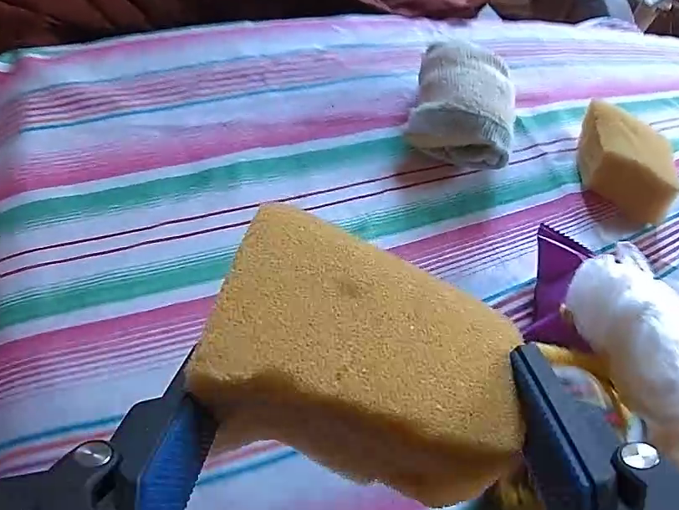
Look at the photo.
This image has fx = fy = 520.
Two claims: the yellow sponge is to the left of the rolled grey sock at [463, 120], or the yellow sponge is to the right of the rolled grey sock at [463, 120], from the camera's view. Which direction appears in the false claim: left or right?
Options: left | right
right
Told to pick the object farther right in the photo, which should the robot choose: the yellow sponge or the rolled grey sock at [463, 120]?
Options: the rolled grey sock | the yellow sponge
the rolled grey sock
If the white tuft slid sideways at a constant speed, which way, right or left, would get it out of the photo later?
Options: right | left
left
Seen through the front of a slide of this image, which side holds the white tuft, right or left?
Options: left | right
right
